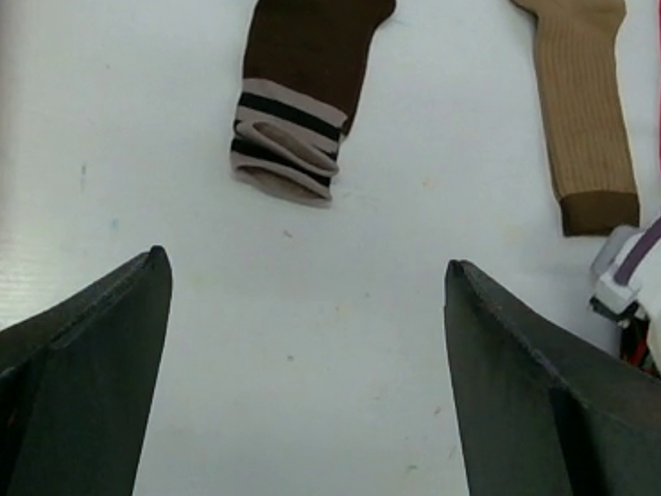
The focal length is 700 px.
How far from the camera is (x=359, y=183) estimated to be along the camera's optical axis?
466mm

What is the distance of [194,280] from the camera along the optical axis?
41.7cm

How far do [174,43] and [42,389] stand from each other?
15.06 inches

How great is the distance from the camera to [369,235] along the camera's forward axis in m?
0.463

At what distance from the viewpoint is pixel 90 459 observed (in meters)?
0.106

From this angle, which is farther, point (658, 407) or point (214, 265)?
point (214, 265)

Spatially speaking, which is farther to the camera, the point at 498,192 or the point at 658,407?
the point at 498,192

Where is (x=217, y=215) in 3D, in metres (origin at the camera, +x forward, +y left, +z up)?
(0.428, 0.069, 0.020)

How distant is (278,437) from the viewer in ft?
1.378

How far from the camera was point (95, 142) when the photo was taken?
40.9cm

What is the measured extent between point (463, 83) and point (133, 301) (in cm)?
42.9

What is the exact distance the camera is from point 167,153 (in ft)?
1.387

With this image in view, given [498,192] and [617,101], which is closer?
[498,192]

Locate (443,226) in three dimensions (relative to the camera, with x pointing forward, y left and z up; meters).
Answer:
(0.484, -0.078, 0.015)

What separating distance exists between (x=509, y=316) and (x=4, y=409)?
2.79 inches

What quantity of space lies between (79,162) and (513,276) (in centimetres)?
29.8

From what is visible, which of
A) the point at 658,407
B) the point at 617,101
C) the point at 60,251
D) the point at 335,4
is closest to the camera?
the point at 658,407

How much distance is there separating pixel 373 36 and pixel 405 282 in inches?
6.83

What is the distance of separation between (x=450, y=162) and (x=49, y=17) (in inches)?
10.98

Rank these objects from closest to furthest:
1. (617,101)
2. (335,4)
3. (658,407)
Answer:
(658,407) → (335,4) → (617,101)

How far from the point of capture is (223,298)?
42.1cm

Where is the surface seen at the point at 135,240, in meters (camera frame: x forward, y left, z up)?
(0.408, 0.113, 0.005)

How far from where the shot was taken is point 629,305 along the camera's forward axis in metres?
0.375
